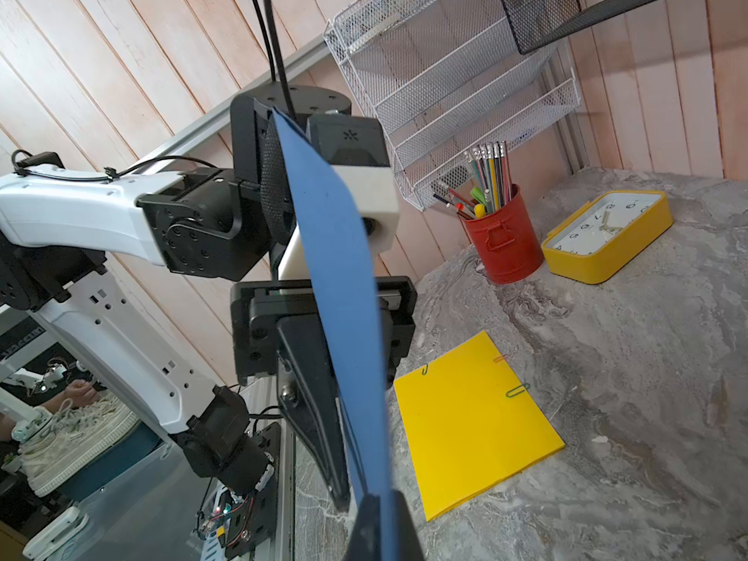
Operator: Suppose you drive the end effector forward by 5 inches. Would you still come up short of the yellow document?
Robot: Yes
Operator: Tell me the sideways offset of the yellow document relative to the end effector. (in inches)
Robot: 4.1 to the right
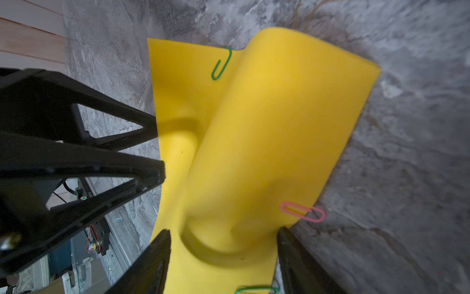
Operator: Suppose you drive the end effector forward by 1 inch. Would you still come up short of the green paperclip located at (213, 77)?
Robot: Yes
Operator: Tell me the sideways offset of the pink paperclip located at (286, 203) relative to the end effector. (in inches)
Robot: 1.3 to the right
